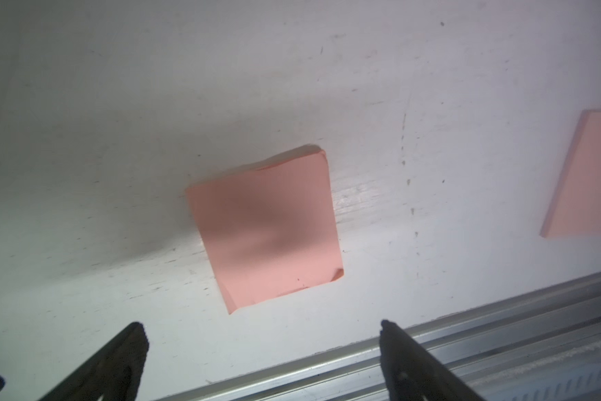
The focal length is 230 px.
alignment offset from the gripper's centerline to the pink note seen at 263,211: left by 0.003 metres / up by 0.025 metres
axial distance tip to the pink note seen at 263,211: 0.054 metres
